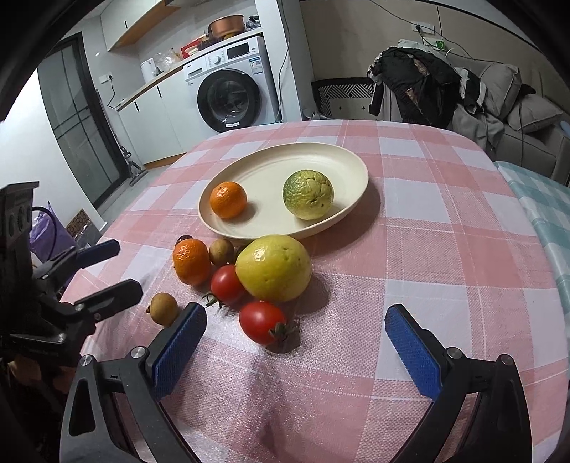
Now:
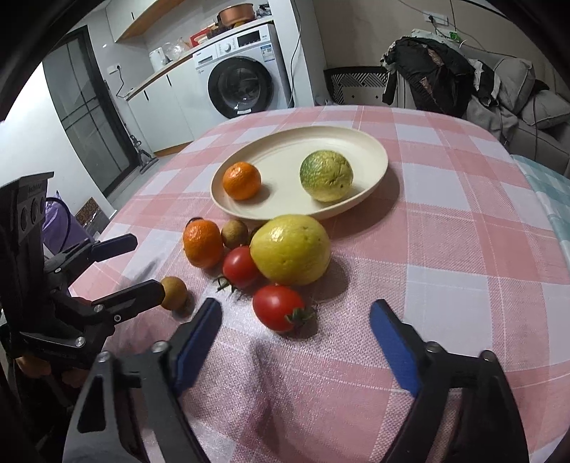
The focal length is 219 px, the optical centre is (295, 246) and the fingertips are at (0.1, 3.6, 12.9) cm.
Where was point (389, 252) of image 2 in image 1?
[368, 267]
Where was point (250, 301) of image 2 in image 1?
[237, 316]
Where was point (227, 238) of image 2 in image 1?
[214, 256]
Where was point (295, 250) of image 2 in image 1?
[276, 270]
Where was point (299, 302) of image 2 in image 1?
[281, 317]
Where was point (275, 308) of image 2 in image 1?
[259, 323]
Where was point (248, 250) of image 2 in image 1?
[234, 269]
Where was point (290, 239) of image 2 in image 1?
[271, 259]
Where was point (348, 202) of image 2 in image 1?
[329, 221]
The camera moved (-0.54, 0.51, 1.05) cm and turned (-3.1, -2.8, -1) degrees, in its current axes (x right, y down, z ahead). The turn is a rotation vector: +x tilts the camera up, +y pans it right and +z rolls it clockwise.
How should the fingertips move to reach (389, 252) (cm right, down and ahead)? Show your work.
In image 1: (368, 267)
Lens distortion: small
Corrected for the turn = (368, 267) rotated by (3.1, 2.8, 1) degrees = (380, 257)
Disparity in x = 380 - 389 = -9 px, too small to triangulate
Depth ≈ 17.0 cm
Right of the camera ≈ 7.8 cm
Down from the camera ≈ 0.6 cm
From the fingertips = (right, down, depth) - fingertips = (7.8, 0.6, 17.0) - (0.1, 3.6, 12.9) = (7.7, -3.0, 4.1) cm
Between the fingers? no
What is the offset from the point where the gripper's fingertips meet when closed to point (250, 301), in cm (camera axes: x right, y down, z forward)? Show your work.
In image 1: (237, 316)
Lens distortion: small
Corrected for the turn = (237, 316) rotated by (3.1, 2.8, 1) degrees = (248, 302)
Disparity in x = 248 - 250 = -2 px, too small to triangulate
Depth ≈ 16.6 cm
Right of the camera ≈ -3.5 cm
Down from the camera ≈ 4.3 cm
From the fingertips = (right, down, depth) - fingertips = (-3.5, 4.3, 16.6) - (0.1, 3.6, 12.9) = (-3.6, 0.7, 3.7) cm
Between the fingers? no
